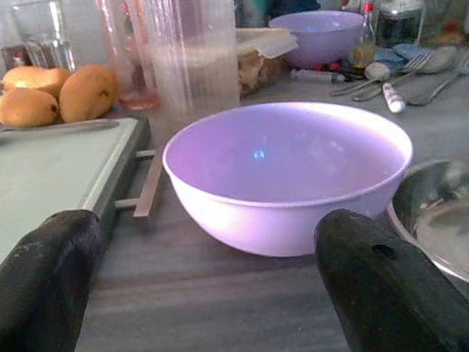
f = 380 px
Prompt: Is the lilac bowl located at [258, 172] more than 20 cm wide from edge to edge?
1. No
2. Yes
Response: 1. No

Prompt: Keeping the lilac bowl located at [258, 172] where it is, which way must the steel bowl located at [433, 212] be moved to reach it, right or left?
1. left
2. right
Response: 1. left

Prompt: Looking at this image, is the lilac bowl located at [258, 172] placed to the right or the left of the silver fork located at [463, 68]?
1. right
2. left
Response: 2. left

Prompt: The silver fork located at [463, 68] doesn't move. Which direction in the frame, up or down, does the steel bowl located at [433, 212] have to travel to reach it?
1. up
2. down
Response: 1. up

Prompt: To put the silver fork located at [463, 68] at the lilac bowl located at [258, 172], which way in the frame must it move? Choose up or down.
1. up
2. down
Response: 2. down

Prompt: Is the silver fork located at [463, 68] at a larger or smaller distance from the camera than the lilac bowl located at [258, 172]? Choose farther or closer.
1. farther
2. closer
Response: 1. farther

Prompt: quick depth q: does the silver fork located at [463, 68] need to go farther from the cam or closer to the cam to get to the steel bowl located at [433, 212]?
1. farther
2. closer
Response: 2. closer

